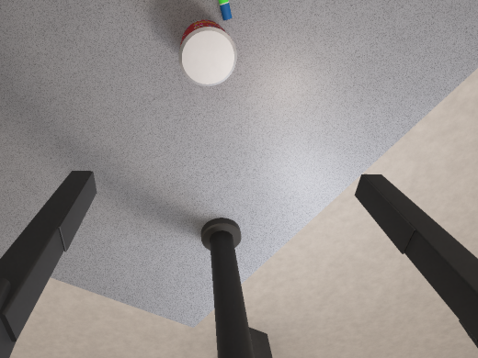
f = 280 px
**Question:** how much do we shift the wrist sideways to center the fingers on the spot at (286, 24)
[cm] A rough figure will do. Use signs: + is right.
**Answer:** +13

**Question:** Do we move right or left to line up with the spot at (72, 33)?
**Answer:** left

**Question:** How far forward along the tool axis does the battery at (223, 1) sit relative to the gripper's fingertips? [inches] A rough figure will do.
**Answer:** 14

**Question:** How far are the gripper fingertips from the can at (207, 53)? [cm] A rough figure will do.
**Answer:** 27

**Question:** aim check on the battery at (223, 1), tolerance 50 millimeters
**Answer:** No.

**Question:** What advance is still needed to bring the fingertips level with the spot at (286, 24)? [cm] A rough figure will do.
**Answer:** 38

